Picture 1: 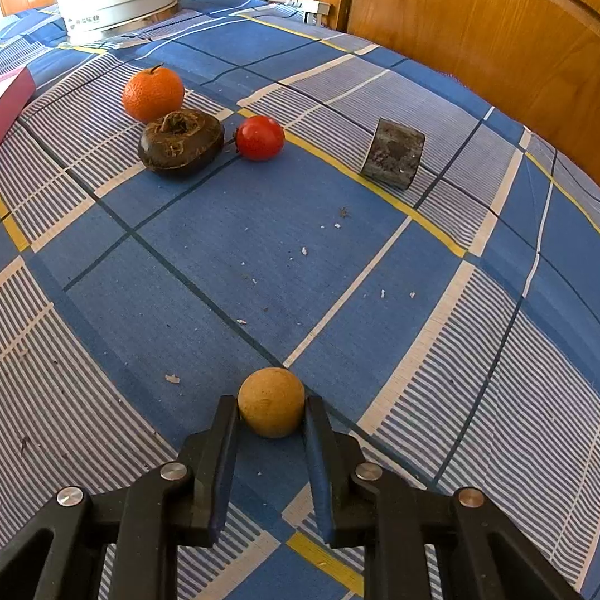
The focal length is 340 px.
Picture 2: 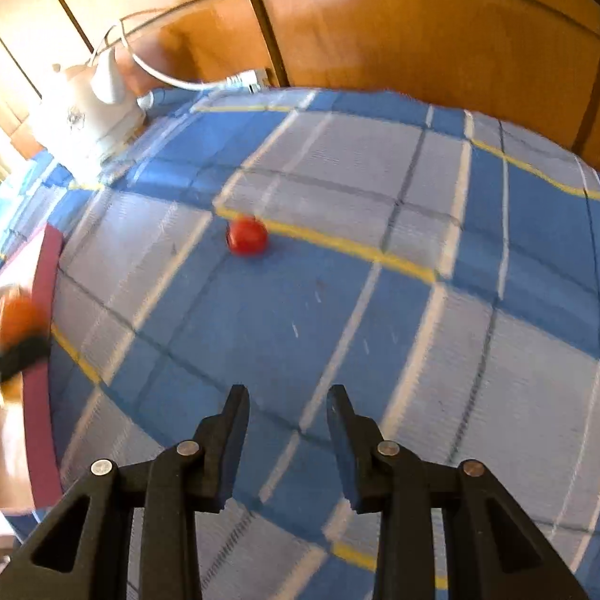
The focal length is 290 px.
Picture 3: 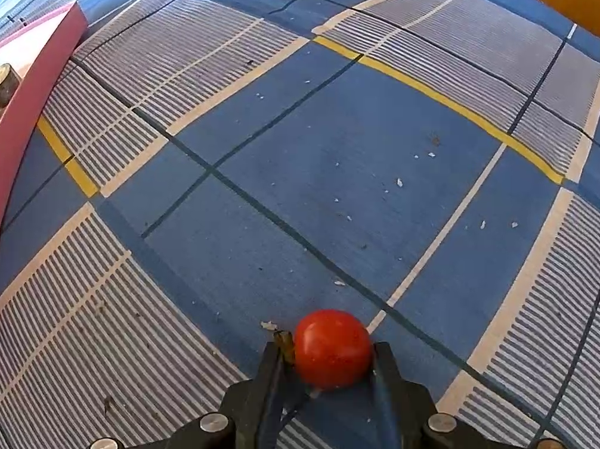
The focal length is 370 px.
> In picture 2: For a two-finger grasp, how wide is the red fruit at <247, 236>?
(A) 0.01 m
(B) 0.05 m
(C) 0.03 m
C
